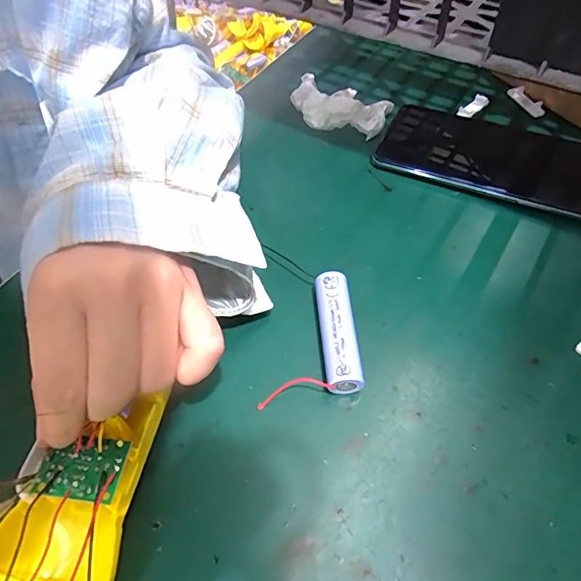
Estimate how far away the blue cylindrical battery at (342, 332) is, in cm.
24.3
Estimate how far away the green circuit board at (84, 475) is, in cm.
18.9
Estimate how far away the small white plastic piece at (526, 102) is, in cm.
35.9
